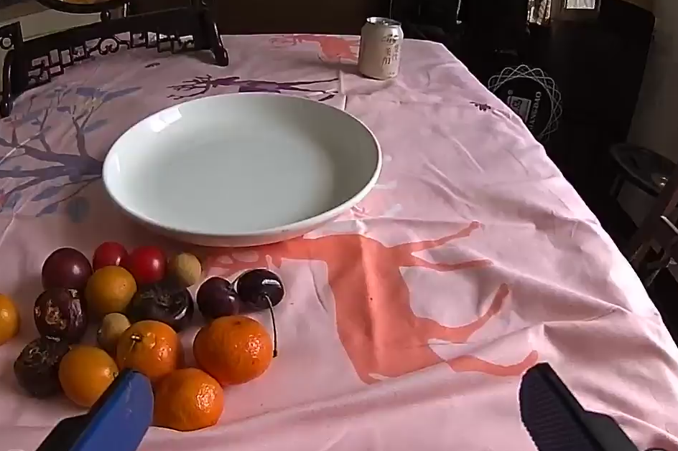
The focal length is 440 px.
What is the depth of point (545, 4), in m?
1.158
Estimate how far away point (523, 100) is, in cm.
133.5
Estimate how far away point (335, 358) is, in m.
0.267
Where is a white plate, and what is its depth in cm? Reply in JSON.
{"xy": [238, 168], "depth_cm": 41.2}
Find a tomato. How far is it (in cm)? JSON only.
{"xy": [142, 262], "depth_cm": 28.4}
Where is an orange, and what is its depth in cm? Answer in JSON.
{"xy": [234, 346], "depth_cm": 23.2}
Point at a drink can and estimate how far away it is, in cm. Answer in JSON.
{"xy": [381, 36], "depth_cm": 60.4}
